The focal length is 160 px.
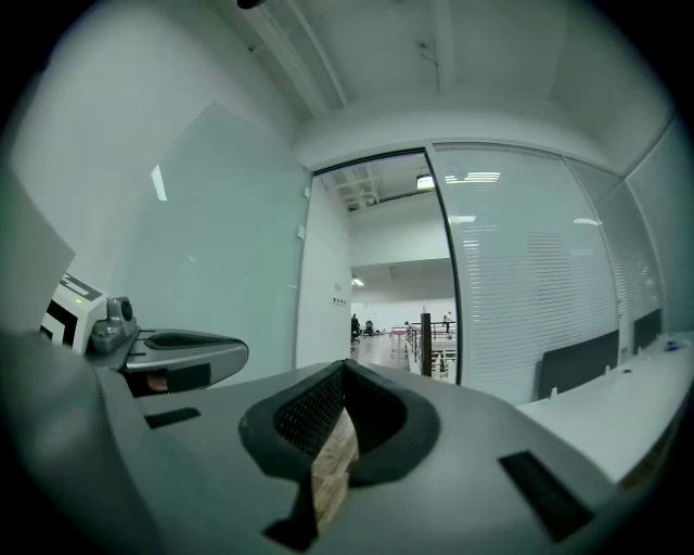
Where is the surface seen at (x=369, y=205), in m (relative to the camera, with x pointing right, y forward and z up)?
(0.428, 2.915, 1.363)

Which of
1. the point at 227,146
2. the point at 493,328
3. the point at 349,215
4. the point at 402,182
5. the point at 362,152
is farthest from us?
the point at 349,215

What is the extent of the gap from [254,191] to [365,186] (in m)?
1.873

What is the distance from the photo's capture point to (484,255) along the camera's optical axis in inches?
26.37

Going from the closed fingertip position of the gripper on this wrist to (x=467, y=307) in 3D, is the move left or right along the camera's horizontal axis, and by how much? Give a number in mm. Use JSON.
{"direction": "right", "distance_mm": 564}

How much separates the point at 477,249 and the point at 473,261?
0.070 metres

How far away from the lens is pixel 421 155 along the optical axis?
924 millimetres

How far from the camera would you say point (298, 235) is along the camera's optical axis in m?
1.093

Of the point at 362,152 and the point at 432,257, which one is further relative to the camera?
the point at 432,257

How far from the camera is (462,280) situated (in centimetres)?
68.0

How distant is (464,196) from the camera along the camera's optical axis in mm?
754

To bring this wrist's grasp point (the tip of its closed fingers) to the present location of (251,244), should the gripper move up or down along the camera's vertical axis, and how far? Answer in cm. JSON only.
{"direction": "up", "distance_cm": 27.3}

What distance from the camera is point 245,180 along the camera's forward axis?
92.5cm

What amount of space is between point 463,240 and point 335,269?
1722 millimetres

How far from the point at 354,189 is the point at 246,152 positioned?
5.906 feet

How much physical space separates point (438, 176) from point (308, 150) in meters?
1.187

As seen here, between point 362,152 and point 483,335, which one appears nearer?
point 483,335

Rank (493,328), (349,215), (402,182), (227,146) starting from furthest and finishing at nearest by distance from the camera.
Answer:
1. (349,215)
2. (402,182)
3. (227,146)
4. (493,328)

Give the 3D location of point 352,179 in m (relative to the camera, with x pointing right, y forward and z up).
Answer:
(0.095, 2.185, 1.442)

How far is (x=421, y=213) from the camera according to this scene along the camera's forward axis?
8.606 ft

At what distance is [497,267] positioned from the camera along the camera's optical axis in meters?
0.636

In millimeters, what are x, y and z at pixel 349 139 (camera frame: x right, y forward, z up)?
(28, 1154, 1184)

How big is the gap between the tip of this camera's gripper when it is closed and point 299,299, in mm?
991

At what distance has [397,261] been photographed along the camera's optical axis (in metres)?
2.616

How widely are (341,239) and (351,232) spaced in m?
0.502

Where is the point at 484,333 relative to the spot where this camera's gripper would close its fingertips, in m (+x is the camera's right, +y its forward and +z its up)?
(0.641, 0.496, -0.203)
